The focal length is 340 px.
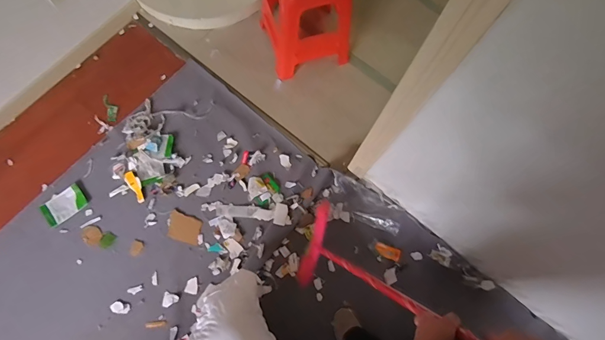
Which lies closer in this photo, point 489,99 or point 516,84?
point 516,84

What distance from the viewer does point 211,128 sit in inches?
62.43

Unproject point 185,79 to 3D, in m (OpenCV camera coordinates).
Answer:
(-0.554, -0.431, 1.635)

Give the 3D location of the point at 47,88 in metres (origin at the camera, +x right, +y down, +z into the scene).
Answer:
(-1.175, -0.375, 1.587)

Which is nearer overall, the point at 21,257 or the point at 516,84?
the point at 516,84

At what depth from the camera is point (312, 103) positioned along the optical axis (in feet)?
5.484

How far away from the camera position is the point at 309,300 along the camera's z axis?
1412mm

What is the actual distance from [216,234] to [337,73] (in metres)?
0.927

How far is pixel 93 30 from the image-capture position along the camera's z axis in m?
1.565

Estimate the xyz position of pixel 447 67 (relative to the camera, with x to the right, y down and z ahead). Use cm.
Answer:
(28.8, -20.4, 68.6)

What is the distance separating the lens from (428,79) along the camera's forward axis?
2.430 ft

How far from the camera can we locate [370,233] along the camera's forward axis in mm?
1471

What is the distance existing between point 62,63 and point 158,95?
1.463ft

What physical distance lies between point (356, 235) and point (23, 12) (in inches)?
64.84

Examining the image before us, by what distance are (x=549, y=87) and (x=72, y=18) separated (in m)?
1.720

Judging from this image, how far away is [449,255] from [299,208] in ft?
2.037

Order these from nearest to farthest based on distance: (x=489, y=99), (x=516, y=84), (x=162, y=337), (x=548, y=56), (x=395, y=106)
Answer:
(x=548, y=56) < (x=516, y=84) < (x=489, y=99) < (x=395, y=106) < (x=162, y=337)

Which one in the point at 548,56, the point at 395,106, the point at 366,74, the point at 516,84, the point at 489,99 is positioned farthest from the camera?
the point at 366,74

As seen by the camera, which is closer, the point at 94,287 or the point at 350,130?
the point at 94,287

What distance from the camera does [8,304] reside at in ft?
4.432

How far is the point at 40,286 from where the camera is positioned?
1.368m

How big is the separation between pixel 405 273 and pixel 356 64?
0.982 metres

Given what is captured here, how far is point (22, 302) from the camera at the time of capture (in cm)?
134.9
